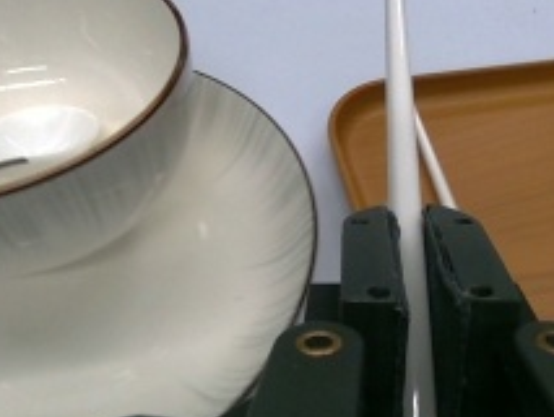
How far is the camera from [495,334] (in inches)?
2.88

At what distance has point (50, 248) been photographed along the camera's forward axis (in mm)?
157

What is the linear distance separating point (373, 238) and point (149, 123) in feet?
0.27

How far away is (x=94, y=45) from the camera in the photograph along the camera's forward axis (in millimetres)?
213

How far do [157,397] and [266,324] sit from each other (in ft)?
0.12

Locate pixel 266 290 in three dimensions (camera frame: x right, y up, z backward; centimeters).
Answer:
(-0.3, -2.7, -18.6)

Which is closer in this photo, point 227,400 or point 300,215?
point 227,400

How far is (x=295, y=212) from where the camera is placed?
193 millimetres

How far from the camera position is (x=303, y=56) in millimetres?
287

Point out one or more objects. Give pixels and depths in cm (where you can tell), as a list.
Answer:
- thin white chopstick [396,66]
- white plate [227,207]: 21.5 cm

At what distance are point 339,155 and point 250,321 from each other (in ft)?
0.26

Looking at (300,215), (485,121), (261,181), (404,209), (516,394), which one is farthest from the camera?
(485,121)

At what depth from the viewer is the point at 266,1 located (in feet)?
1.05

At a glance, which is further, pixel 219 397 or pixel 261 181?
pixel 261 181

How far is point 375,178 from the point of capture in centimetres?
22.9

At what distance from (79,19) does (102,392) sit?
12.7 cm

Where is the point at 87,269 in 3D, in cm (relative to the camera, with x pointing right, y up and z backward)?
(-6.4, -2.1, -20.2)

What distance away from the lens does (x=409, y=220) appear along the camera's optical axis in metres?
0.11
